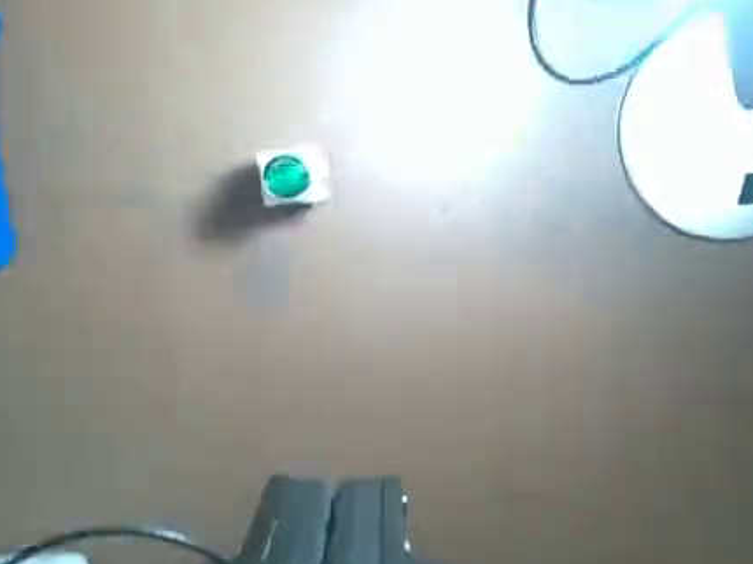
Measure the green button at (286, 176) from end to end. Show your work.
Real size ~ 2.2 cm
Edge pixels: (271, 192), (302, 161)
Size in pixels = sqrt((302 - 271)**2 + (192 - 161)**2) = 44 px
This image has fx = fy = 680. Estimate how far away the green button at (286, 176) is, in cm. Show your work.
Distance = focal length * real size / size in pixels = 680 * 2.2 / 44 = 34.0 cm
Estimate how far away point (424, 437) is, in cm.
45.6
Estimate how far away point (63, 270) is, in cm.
42.8
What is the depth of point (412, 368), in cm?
44.7
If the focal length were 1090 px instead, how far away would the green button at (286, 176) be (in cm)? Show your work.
Distance = focal length * real size / size in pixels = 1090 * 2.2 / 44 = 54.5 cm
